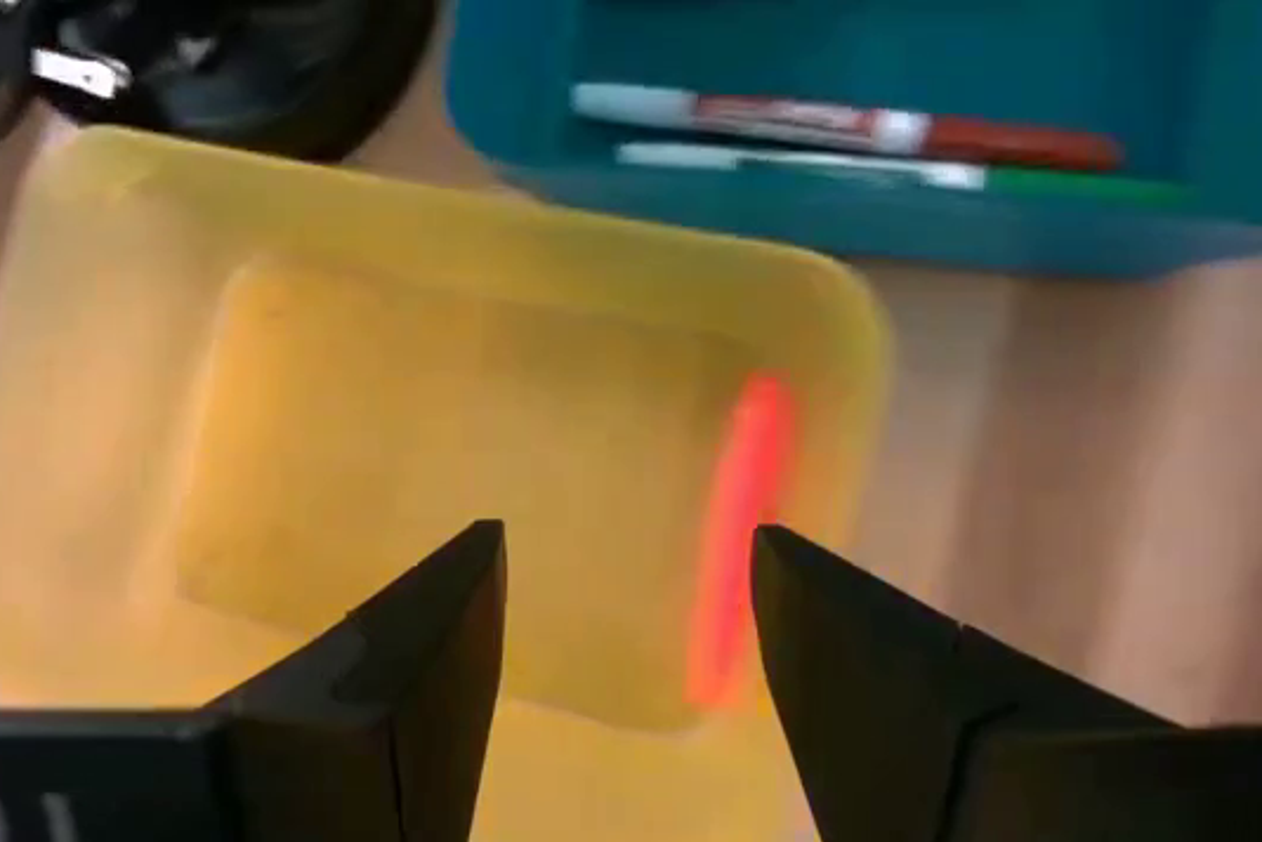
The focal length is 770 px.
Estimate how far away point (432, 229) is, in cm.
17.3
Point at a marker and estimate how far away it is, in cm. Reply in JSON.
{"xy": [822, 126], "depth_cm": 19.4}
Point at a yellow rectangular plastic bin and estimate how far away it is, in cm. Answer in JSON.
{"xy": [319, 362], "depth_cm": 22.4}
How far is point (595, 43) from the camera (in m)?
0.214
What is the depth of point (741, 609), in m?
0.200
